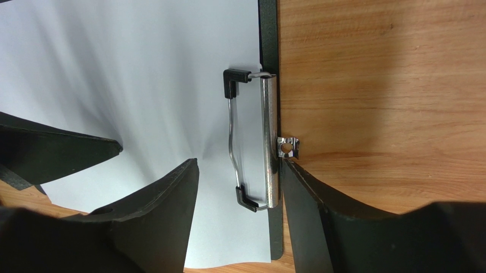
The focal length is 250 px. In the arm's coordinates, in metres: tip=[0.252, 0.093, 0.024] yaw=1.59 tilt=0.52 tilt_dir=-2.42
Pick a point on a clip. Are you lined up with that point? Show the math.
Clip: at (270, 142)
Spot straight below the gripper: (245, 153)
Offset right in the picture ~ 0.017 m
Offset up in the picture ~ 0.016 m
Picture right, in the arm's axes = (cos(yaw), sin(yaw)) = (cos(1.59), sin(1.59)) = (-0.019, 1.000)
Picture up, in the arm's axes = (-sin(yaw), cos(yaw)) = (-1.000, -0.019)
Move = offset right * picture right + offset up * picture up = 0.017 * (-0.019, 1.000) + 0.016 * (-1.000, -0.019) = (-0.016, 0.017) m
Target = tip + move = (0.252, 0.093) + (-0.016, 0.017) = (0.236, 0.110) m
Length of the move = sqrt((-0.016)**2 + 0.017**2) = 0.023 m
Lined up (within 0.02 m)? 0.023 >= 0.02, so no
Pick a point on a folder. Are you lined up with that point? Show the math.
Folder: at (268, 34)
Spot straight below the gripper: (245, 153)
Offset right in the picture ~ 0.012 m
Offset up in the picture ~ 0.073 m
Picture right, in the arm's axes = (cos(yaw), sin(yaw)) = (cos(1.59), sin(1.59)) = (-0.019, 1.000)
Picture up, in the arm's axes = (-sin(yaw), cos(yaw)) = (-1.000, -0.019)
Move = offset right * picture right + offset up * picture up = 0.012 * (-0.019, 1.000) + 0.073 * (-1.000, -0.019) = (-0.073, 0.011) m
Target = tip + move = (0.252, 0.093) + (-0.073, 0.011) = (0.179, 0.104) m
Length of the move = sqrt((-0.073)**2 + 0.011**2) = 0.074 m
Lined up (within 0.02 m)? 0.074 >= 0.02, so no
